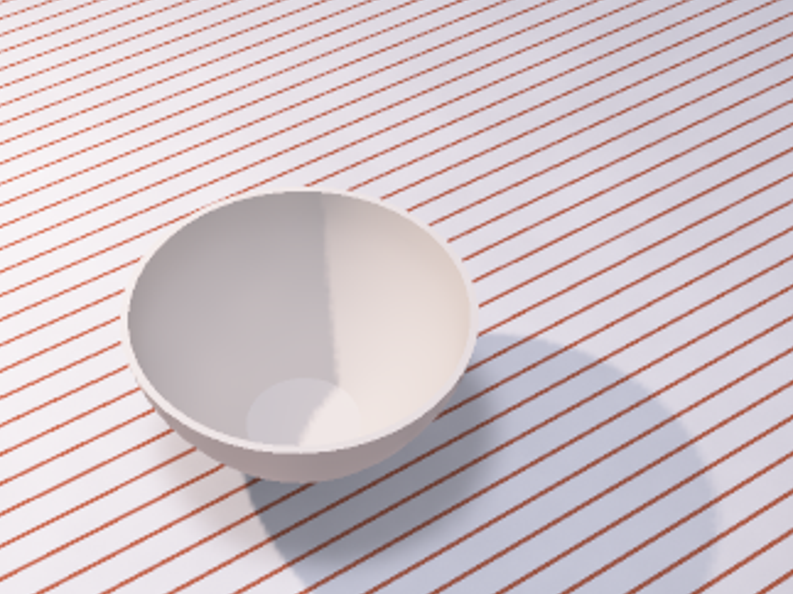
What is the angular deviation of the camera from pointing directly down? 43°
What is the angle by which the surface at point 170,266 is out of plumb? 15°
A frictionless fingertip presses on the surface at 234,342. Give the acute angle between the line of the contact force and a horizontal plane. 38°
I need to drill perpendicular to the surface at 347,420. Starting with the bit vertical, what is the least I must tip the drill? 2°
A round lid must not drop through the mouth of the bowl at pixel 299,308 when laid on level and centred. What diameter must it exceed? 12.2 cm
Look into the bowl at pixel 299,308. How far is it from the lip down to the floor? 6.7 cm
